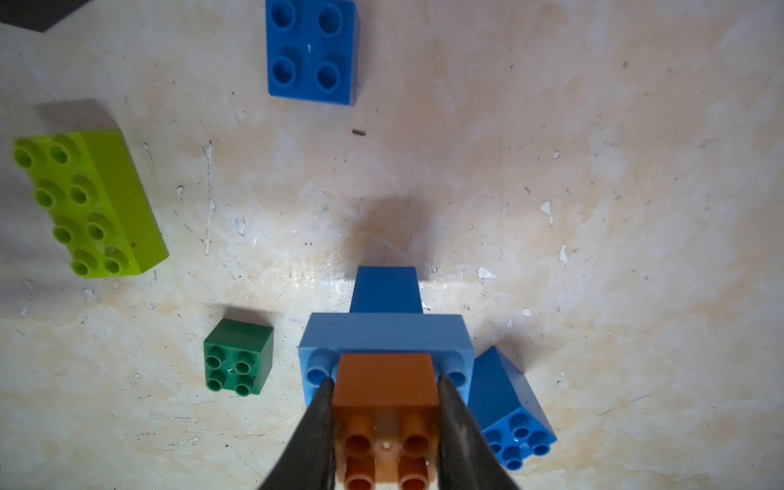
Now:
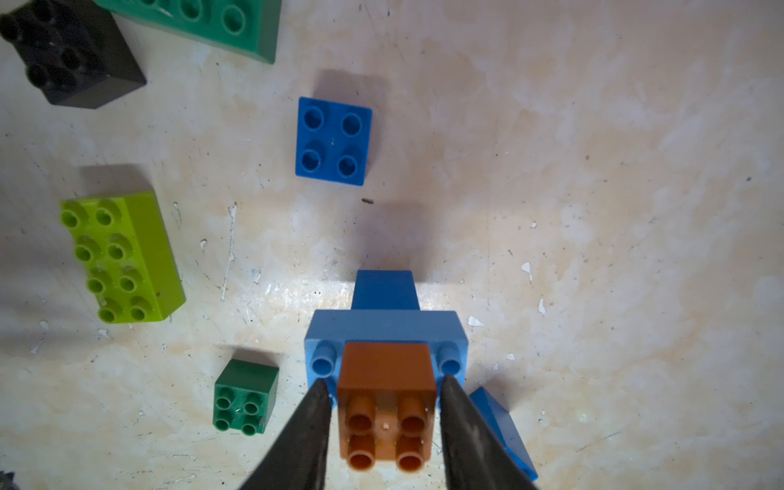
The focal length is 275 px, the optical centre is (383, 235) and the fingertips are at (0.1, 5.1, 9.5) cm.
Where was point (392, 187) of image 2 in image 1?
[387, 114]
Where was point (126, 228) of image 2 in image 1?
[87, 168]
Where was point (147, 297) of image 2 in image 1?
[121, 248]
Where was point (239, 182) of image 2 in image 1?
[212, 115]
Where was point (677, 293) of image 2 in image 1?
[728, 235]
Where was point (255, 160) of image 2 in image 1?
[227, 87]
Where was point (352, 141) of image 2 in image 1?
[333, 44]
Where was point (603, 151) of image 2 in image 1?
[645, 55]
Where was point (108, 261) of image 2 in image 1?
[72, 206]
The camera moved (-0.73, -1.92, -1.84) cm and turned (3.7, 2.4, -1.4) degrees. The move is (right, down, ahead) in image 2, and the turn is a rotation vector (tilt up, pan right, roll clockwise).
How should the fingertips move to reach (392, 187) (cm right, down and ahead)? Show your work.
In image 1: (387, 114)
Lens distortion: small
With the camera's turn undone = (387, 114) rotated by (-3.7, -2.4, 1.4) degrees = (378, 135)
Parallax in y = 135 - 187 = -52 px
Pixels from centre = 135 - 235 = -100 px
Depth = (focal length × move down - pixels from centre × move ahead) / parallax = (275 × (-1.92) - (-100) × (-1.84)) / (-52) = (-528 - 184) / (-52) = -712 / (-52) = 13.7 cm
Right of the camera ≈ 0.5 cm
Down from the camera ≈ -2.2 cm
From the fingertips = (right, down, depth) - fingertips = (0.5, -2.2, 13.7) - (0.1, 5.1, 9.5) = (0.4, -7.3, 4.2) cm
Between the fingers? no
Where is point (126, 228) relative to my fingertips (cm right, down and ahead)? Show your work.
In image 1: (87, 168)
Lens distortion: small
With the camera's turn undone = (87, 168) rotated by (-3.7, -2.4, 1.4) degrees = (67, 176)
Parallax in x = 67 - 126 = -59 px
Pixels from centre = 67 - 383 = -316 px
Depth = (focal length × move right - pixels from centre × move ahead) / parallax = (275 × (-0.73) - (-316) × (-1.84)) / (-59) = (-200.75 - 581.44) / (-59) = -782.19 / (-59) = 13.3 cm
Right of the camera = (x - centre x) × depth / focal length = (126 - 383) × 13.3 / 275 = -12.4 cm
Down from the camera = (y - centre y) × depth / focal length = (228 - 235) × 13.3 / 275 = -0.3 cm
From the fingertips = (right, down, depth) - fingertips = (-12.4, -0.3, 13.3) - (0.1, 5.1, 9.5) = (-12.5, -5.4, 3.8) cm
Between the fingers? no
